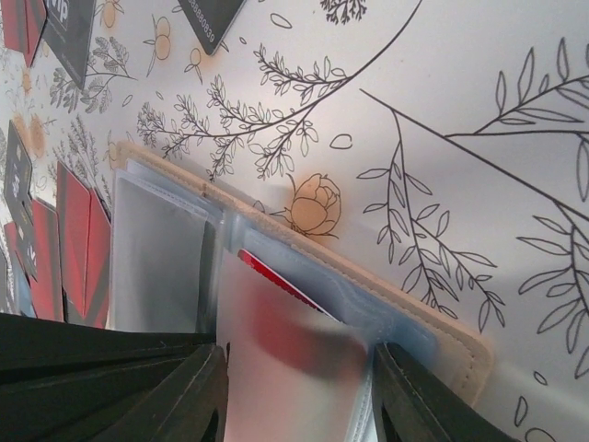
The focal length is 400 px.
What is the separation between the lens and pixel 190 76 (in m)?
0.14

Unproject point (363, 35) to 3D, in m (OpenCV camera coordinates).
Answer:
(0.016, -0.044, 0.093)

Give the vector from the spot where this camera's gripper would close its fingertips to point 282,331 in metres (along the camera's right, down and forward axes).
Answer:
(-0.006, -0.002, 0.022)

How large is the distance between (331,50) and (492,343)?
7.8cm

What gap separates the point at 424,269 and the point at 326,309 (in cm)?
3.0

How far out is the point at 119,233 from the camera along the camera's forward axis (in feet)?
0.54

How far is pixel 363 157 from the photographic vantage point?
0.10 metres

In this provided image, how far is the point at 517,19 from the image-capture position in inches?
2.80

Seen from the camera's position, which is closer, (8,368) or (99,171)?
(8,368)

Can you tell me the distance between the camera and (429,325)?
0.301 feet

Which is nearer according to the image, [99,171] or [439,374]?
[439,374]

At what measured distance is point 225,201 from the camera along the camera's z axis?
0.441ft

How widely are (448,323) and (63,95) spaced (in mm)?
237

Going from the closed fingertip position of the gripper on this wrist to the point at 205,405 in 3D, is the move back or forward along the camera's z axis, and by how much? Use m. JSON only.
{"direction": "back", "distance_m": 0.018}

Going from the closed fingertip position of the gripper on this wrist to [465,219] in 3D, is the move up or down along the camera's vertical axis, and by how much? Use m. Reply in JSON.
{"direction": "up", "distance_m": 0.035}

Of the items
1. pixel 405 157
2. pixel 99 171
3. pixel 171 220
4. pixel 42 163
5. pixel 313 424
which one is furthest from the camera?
pixel 42 163

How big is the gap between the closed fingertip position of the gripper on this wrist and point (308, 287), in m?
0.02

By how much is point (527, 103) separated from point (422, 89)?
0.02 meters

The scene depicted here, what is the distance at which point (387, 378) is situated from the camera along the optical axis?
85mm

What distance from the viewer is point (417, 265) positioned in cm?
9.2

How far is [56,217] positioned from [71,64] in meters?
0.10

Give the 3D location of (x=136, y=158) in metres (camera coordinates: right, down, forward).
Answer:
(-0.067, -0.026, 0.168)

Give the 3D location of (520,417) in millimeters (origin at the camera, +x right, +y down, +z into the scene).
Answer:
(47, 41, 81)

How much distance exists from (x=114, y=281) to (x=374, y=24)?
0.14 meters

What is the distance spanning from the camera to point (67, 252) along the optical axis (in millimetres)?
254

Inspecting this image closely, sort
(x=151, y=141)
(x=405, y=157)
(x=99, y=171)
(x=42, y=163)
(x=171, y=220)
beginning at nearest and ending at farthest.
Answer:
(x=405, y=157)
(x=171, y=220)
(x=151, y=141)
(x=99, y=171)
(x=42, y=163)

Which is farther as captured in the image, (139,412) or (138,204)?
(138,204)
